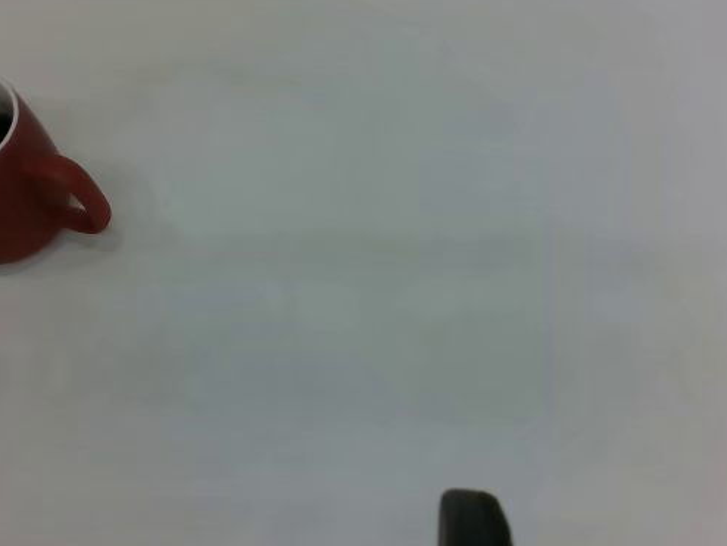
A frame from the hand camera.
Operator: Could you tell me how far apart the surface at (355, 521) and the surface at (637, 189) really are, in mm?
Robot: 290
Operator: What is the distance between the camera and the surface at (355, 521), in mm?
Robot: 483
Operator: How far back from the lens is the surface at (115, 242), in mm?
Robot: 573
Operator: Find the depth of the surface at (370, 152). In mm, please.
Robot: 614
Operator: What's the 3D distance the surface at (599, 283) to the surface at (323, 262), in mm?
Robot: 172
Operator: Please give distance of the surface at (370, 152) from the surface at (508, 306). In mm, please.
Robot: 146
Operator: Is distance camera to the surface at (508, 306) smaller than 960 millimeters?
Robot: yes
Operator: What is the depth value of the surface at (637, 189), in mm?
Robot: 602
